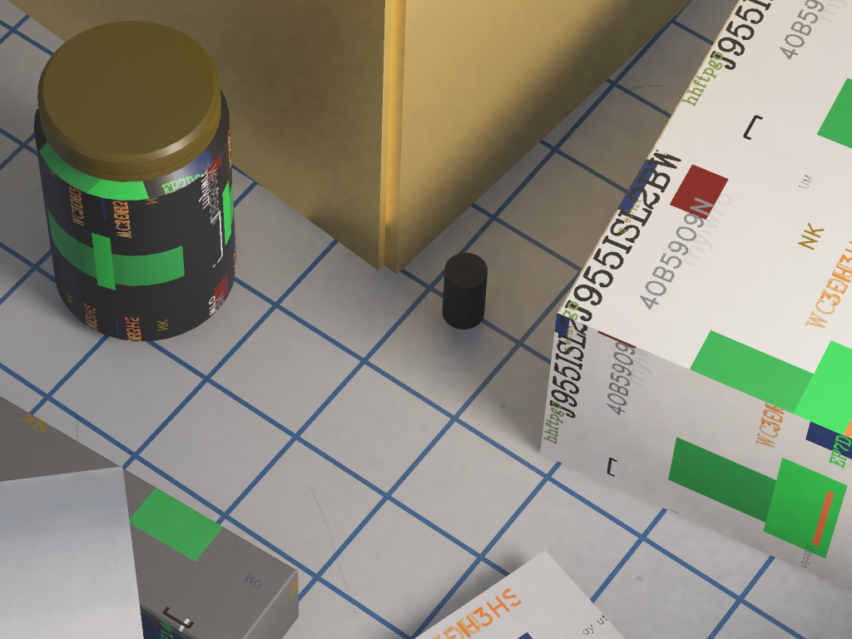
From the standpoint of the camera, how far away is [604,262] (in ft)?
3.217

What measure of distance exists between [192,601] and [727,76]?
0.897 ft

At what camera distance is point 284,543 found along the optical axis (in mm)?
1023

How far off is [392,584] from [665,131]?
0.191m

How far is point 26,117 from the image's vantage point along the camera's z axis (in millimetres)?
1129

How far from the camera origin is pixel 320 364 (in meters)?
1.067

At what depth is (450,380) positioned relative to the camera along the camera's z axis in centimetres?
106.4

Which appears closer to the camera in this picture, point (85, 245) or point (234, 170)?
point (85, 245)

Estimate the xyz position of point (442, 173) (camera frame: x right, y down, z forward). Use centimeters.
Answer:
(0.6, -5.6, 106.9)

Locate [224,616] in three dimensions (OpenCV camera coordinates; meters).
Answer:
(-0.069, 0.102, 0.966)

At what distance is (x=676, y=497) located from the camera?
1025 millimetres

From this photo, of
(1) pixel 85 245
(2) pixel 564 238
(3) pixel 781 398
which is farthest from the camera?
(2) pixel 564 238

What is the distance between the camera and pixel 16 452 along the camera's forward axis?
1.000m

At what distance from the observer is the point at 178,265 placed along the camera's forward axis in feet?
3.374

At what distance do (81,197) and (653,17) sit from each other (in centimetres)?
27.7

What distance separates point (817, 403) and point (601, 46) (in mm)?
229

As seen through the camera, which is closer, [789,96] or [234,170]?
[789,96]

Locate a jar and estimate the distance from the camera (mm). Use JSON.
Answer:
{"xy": [136, 180], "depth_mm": 984}
